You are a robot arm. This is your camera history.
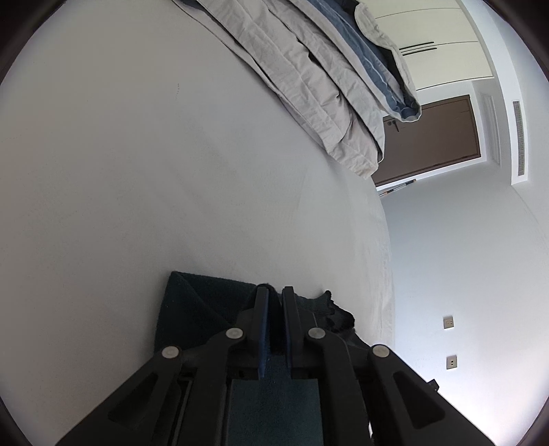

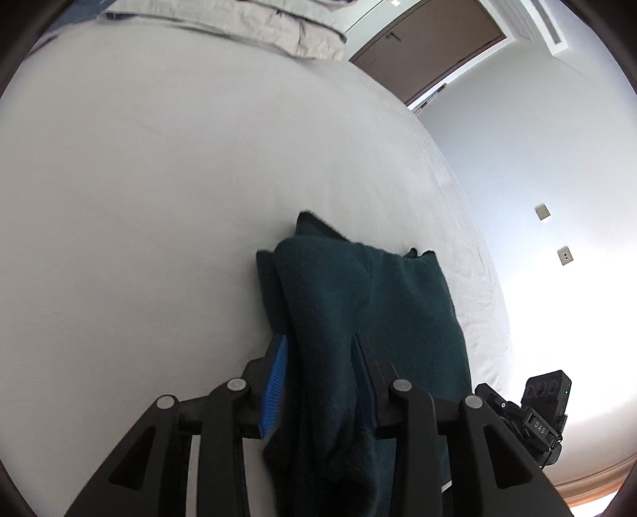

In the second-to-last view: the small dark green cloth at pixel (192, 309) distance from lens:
138 mm
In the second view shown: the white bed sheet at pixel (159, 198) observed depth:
157 mm
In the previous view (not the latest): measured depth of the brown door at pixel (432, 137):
1888 mm
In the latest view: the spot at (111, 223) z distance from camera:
127 mm
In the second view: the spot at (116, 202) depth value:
132 mm
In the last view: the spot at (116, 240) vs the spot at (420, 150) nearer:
The spot at (116, 240)
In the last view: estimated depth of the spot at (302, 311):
164 mm
